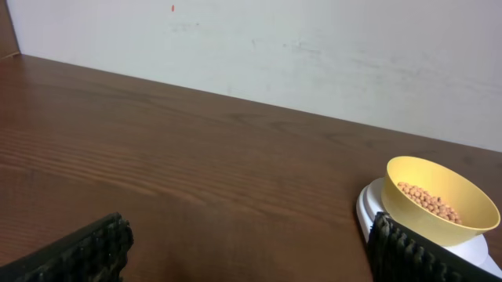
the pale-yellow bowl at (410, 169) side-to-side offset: 21.4 cm to the right
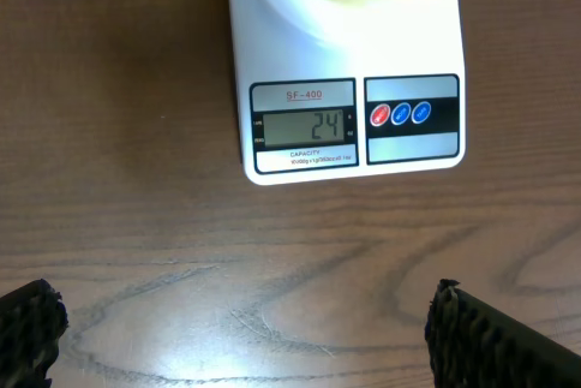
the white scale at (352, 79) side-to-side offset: 6.4 cm to the right
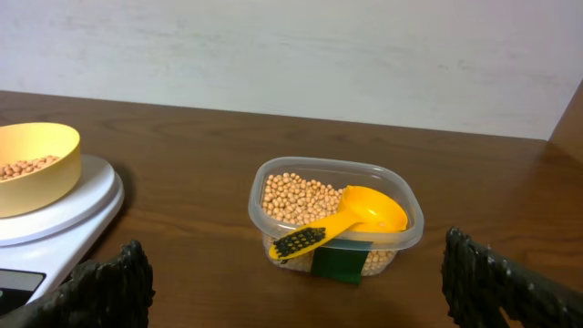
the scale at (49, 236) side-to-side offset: 22.3 cm to the left
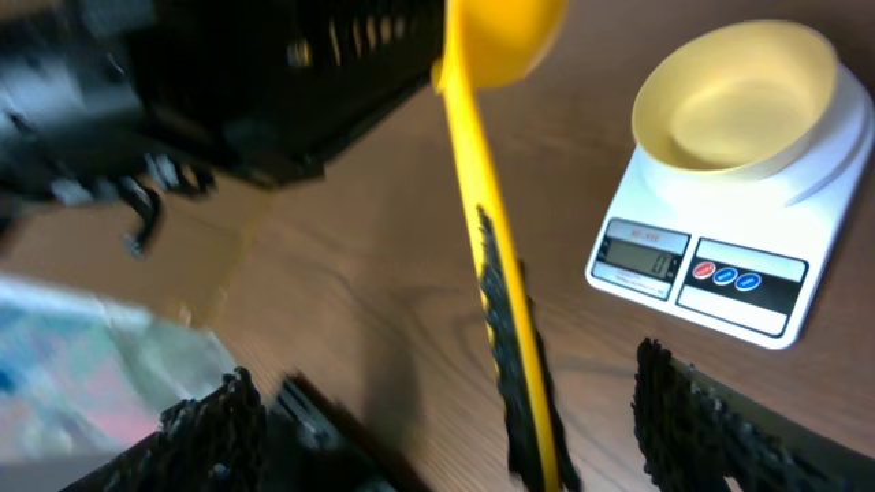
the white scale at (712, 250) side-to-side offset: 20.7 cm to the right
